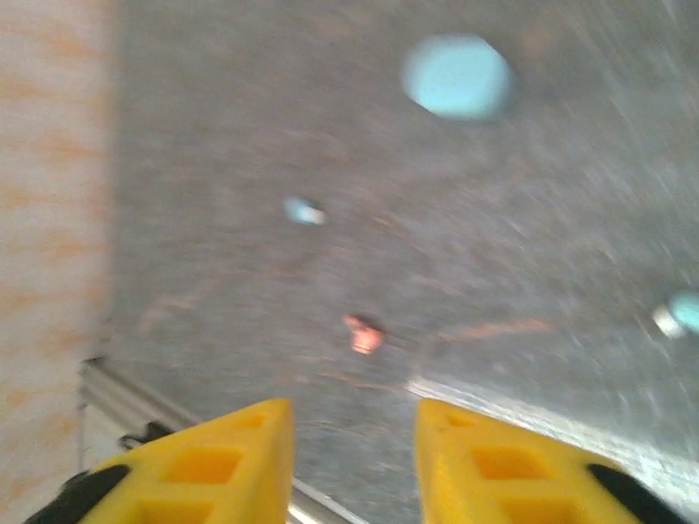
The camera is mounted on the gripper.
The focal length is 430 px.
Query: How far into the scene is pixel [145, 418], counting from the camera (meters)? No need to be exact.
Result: approx. 0.55 m
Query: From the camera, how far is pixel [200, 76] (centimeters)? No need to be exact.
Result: approx. 45 cm
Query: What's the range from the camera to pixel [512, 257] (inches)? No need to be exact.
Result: approx. 10 in
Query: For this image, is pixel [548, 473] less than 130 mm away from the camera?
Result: yes
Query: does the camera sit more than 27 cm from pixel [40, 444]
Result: yes
